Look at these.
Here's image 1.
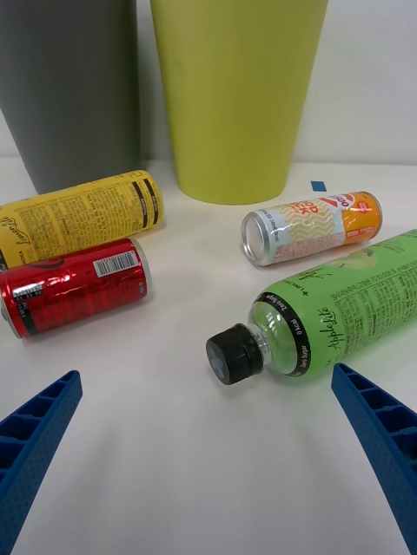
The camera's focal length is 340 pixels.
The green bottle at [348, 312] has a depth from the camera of 202 mm.
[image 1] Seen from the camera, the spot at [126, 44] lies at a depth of 374 mm.
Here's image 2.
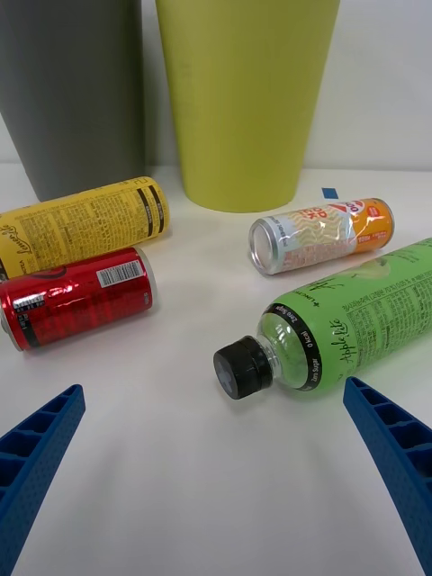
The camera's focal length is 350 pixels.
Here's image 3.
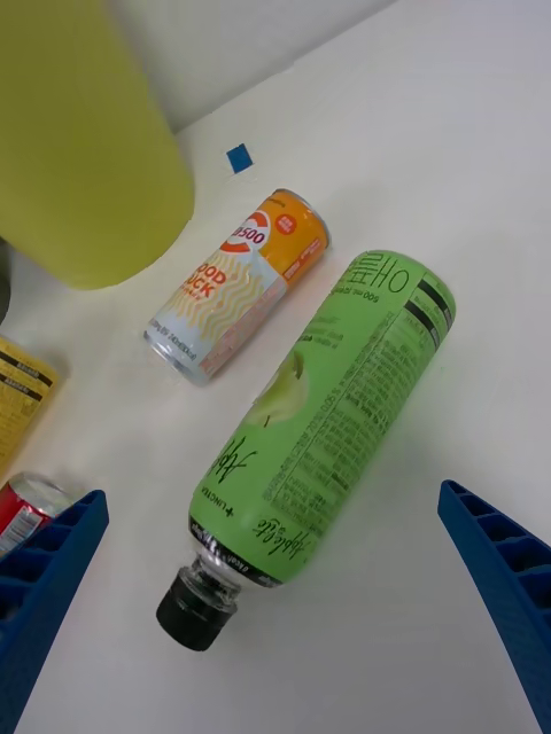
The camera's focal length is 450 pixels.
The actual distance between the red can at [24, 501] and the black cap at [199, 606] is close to 123 mm.
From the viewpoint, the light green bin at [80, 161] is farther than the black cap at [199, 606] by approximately 103 mm.
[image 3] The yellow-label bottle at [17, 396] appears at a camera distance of 317 mm.
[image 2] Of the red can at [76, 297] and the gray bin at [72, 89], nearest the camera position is the red can.
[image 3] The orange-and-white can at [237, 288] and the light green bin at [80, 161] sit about 141 mm from each other.
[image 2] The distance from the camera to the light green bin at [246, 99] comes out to 353 mm.
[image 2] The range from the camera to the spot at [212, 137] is 387 mm.
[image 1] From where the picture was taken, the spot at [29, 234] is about 302 mm away.
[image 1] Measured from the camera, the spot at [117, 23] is 349 mm away.
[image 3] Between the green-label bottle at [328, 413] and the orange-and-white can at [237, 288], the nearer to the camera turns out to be the green-label bottle.
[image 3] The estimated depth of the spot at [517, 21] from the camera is 368 mm.
